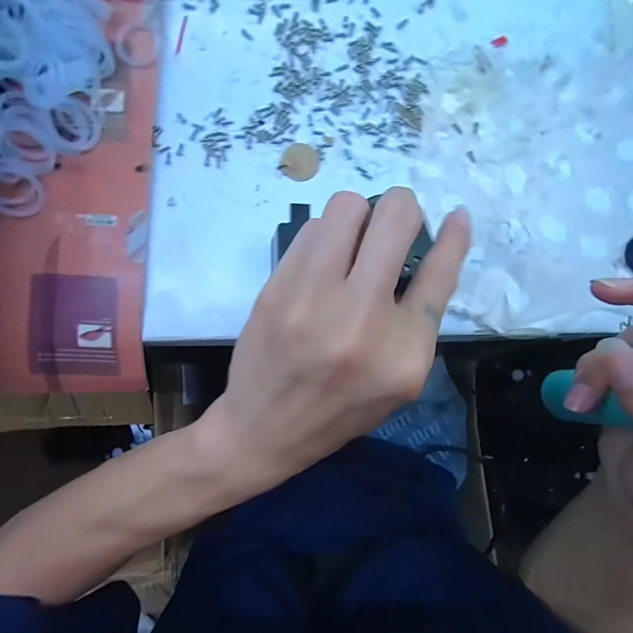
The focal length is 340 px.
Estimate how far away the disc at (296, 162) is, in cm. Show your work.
Edge pixels: (277, 166), (319, 165)
Actual span ≈ 3.2 cm
Span in pixels = sqrt((319 - 277)^2 + (166 - 165)^2) = 42 px
Distance = focal length * actual span / span in pixels = 340 * 3.2 / 42 = 25.9 cm
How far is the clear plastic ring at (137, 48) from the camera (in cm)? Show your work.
Edge pixels: (135, 24), (136, 68)
Actual span ≈ 3.3 cm
Span in pixels = sqrt((136 - 135)^2 + (68 - 24)^2) = 44 px
Distance = focal length * actual span / span in pixels = 340 * 3.3 / 44 = 25.5 cm
